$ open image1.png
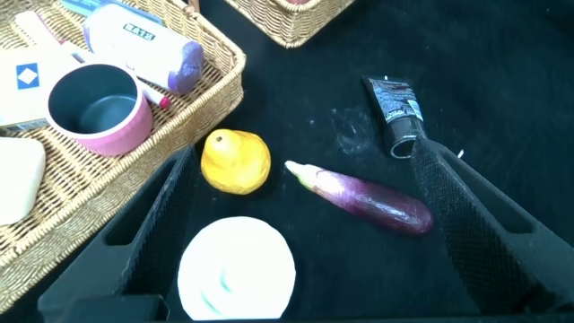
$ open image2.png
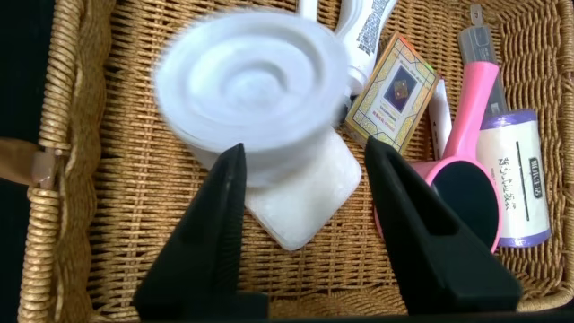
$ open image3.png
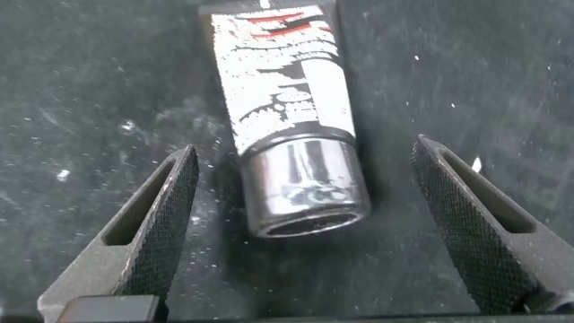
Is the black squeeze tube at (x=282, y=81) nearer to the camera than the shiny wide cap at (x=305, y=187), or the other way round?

The shiny wide cap is closer to the camera.

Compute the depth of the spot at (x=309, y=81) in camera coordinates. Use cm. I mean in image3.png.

Approximately 11.9cm.

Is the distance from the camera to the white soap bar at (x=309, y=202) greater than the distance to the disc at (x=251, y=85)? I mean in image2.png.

Yes

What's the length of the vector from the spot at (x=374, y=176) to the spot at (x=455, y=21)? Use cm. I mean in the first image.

It comes to 33.3cm.

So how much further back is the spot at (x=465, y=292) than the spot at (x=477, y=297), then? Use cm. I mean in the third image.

5.6cm.

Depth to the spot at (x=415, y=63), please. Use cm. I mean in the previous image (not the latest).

I'd estimate 25.3cm.

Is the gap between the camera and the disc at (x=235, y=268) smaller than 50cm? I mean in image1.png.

Yes

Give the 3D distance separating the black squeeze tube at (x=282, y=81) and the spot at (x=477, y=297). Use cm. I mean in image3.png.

The distance is about 9.8cm.

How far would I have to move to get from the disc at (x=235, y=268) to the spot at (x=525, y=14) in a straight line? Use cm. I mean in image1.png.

Somewhere around 63.9cm.

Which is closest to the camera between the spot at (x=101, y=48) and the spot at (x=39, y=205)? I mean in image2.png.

The spot at (x=39, y=205), it seems.

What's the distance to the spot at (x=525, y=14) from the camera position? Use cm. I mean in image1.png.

50.8cm, roughly.

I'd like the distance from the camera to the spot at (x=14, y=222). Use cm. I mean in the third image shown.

It's 13.4cm away.

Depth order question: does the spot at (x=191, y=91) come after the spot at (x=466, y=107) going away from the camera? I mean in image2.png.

No

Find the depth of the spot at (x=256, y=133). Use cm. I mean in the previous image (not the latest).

15.0cm, roughly.

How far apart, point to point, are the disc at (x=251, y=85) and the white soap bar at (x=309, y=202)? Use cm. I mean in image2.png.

Close to 8.9cm.

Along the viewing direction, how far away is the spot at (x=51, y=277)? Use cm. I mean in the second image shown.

12.2cm.

